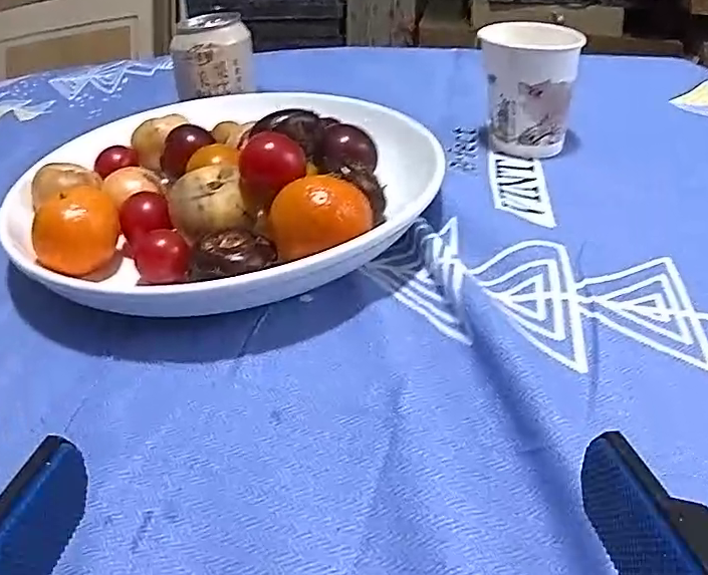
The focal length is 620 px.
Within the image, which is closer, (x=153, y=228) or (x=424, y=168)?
(x=153, y=228)

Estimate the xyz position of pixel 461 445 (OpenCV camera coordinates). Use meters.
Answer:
(0.039, 0.057, 0.217)

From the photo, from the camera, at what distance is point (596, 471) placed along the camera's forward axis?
4.21 inches

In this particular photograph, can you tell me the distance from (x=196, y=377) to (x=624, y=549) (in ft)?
0.642

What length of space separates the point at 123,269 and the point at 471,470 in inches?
7.98

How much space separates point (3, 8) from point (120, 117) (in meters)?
1.193

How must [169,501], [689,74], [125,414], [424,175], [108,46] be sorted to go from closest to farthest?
[169,501]
[125,414]
[424,175]
[689,74]
[108,46]

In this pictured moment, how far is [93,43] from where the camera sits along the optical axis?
131.8 centimetres

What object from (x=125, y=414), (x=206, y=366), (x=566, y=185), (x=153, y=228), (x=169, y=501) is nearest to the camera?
(x=169, y=501)

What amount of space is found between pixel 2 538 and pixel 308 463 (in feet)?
0.477

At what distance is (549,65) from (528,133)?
0.053 metres

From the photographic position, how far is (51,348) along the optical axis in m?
0.269

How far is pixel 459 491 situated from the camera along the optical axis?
0.200 meters

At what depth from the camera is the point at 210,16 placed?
0.464 metres

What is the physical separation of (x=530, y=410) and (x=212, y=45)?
1.179ft

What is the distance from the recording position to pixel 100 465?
214 mm

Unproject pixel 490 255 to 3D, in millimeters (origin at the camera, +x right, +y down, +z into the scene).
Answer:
(70, -16, 312)

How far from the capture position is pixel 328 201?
0.900 ft

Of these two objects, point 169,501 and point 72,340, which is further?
point 72,340

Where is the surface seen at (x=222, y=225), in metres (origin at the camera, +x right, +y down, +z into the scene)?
(-0.064, -0.030, 0.295)

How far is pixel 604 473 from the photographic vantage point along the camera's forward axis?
10.3 centimetres

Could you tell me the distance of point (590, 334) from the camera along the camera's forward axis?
0.259 metres

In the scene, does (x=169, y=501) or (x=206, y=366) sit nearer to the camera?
(x=169, y=501)
